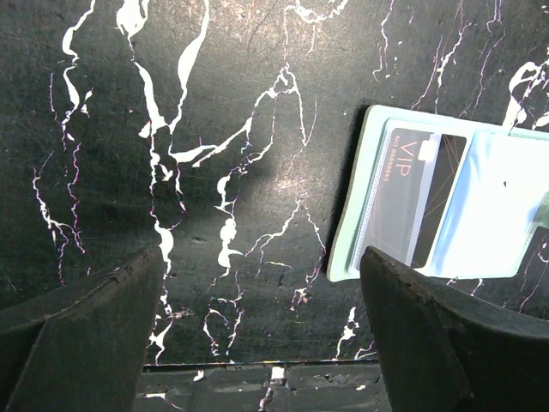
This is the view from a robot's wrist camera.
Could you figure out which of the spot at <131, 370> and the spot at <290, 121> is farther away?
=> The spot at <290, 121> is deeper.
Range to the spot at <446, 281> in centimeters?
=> Roughly 26.3 centimetres.
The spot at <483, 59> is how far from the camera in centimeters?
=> The spot at <483, 59> sits about 20.8 centimetres away.
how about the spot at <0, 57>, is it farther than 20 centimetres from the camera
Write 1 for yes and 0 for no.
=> 0
